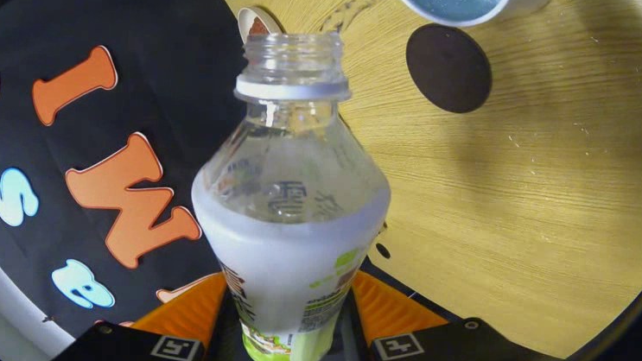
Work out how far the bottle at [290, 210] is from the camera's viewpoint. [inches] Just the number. 2.8
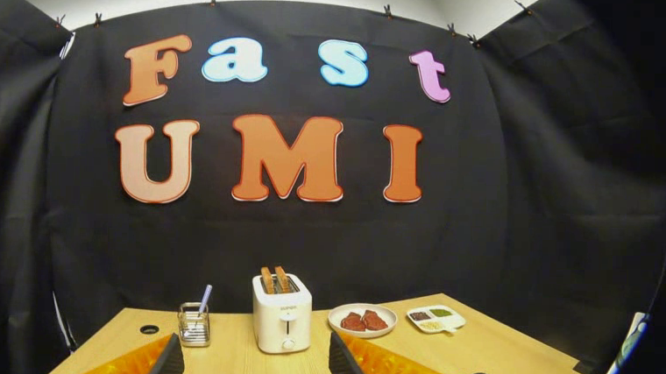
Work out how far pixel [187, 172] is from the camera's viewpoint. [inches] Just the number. 29.8
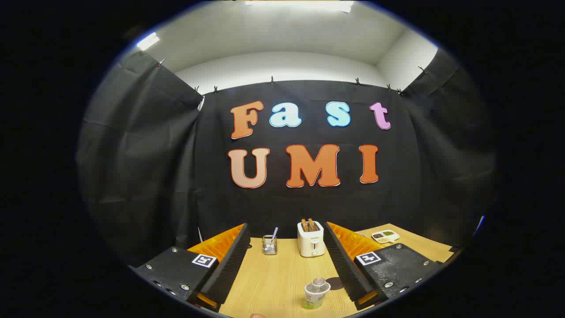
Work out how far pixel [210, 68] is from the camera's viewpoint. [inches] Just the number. 47.8
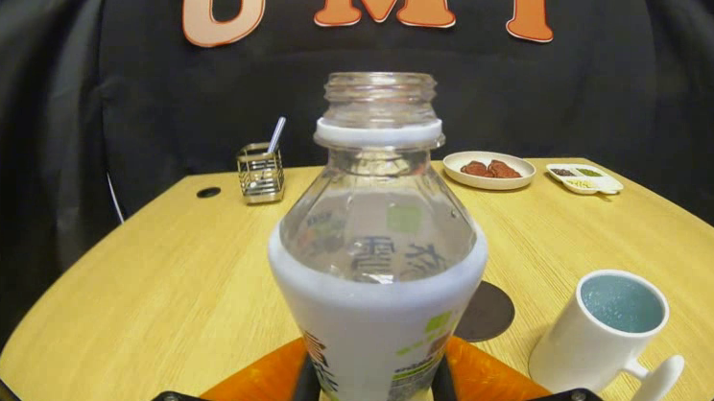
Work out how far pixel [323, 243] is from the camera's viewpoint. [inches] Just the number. 3.0
